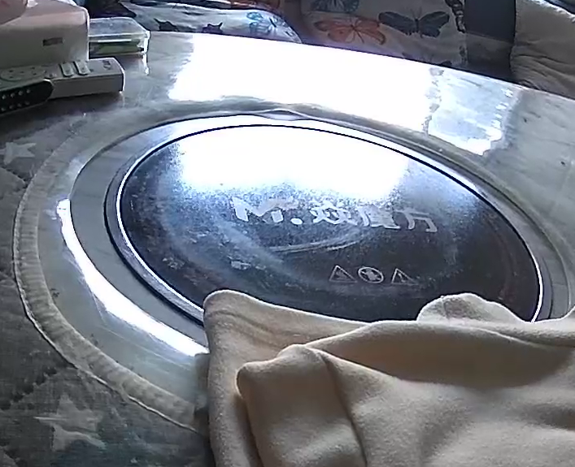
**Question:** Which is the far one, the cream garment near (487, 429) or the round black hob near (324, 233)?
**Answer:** The round black hob.

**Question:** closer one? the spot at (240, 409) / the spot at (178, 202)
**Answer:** The spot at (240, 409).

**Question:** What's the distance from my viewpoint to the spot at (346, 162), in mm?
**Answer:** Approx. 389 mm.

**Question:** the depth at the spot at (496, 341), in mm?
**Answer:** Approx. 215 mm.

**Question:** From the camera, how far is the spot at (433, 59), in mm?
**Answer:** Approx. 2063 mm.

